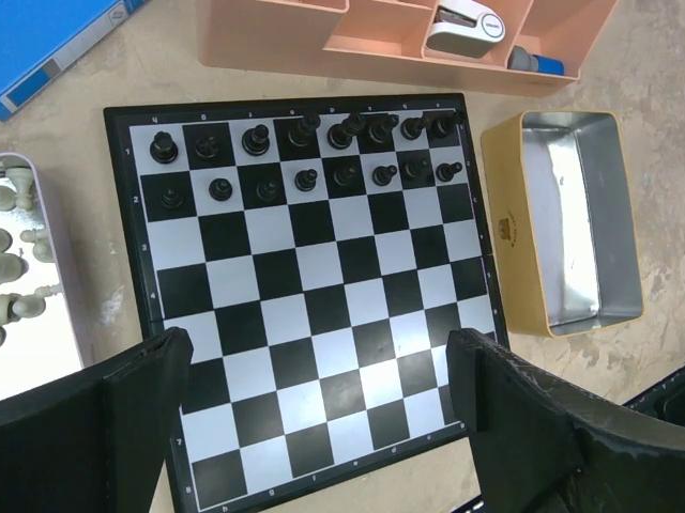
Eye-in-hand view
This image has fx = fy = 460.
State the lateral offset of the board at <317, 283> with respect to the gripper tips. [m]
0.015 m to the left

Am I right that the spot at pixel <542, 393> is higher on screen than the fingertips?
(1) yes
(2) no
(2)

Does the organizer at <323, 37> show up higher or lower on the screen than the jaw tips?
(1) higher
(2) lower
(1)

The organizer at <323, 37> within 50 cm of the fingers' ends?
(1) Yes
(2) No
(1)

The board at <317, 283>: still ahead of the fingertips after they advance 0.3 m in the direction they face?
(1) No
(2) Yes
(1)

